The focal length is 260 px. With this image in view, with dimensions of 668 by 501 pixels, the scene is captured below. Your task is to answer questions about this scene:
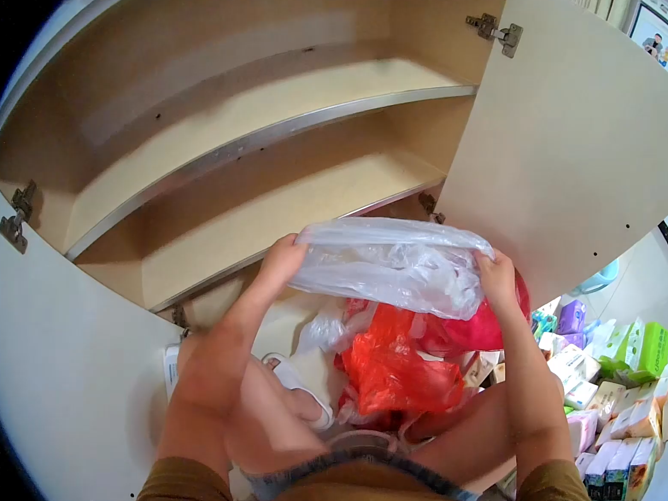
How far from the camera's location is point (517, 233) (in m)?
0.438

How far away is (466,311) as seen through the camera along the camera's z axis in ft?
1.230

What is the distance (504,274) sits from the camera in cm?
34.4

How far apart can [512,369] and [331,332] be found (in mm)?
460

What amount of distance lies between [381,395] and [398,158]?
550 millimetres

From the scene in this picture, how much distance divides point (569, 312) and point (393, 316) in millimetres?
652

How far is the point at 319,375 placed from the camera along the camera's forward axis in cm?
66.6

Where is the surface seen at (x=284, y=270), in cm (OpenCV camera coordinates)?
(-7.3, 2.9, 38.1)

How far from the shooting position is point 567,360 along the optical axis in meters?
0.396

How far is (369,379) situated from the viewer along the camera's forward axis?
51.8 centimetres

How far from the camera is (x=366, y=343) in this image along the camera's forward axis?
563 millimetres

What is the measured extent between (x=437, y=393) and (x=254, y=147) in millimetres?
761

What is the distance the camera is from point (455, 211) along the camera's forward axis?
576 mm

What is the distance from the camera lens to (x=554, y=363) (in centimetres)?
41.5

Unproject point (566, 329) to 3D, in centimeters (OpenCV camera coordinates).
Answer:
(73.5, 25.3, 56.6)

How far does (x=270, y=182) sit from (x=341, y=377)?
1.848 ft

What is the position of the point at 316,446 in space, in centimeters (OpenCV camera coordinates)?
(-4.4, 34.1, 36.9)

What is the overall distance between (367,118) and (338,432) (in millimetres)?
833

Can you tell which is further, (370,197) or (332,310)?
(332,310)
